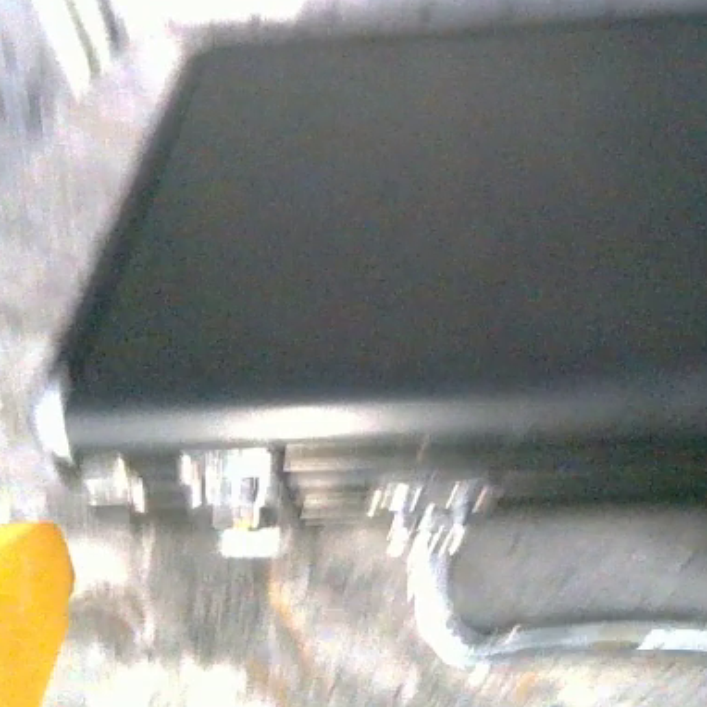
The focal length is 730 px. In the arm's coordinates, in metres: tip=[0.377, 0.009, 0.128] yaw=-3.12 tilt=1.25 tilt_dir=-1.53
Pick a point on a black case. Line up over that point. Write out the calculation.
Black case: at (587, 258)
Where the gripper would land: (443, 691)
Offset right in the image ≈ 0.041 m
Offset up in the image ≈ 0.106 m
Image right, in the arm's axes = (cos(yaw), sin(yaw)) = (cos(-3.12), sin(-3.12)) = (-1.000, -0.022)
Image up, in the arm's axes = (-sin(yaw), cos(yaw)) = (0.022, -1.000)
Move = offset right × image right + offset up × image up = 0.041 × (-1.000, -0.022) + 0.106 × (0.022, -1.000) = (-0.039, -0.107) m
New position = tip + move = (0.377, 0.009) + (-0.039, -0.107) = (0.338, -0.098) m
Length of the move = √((-0.039)² + (-0.107)²) = 0.114 m
Lined up before the move (within 0.02 m)? 0.114 ≥ 0.02, so no
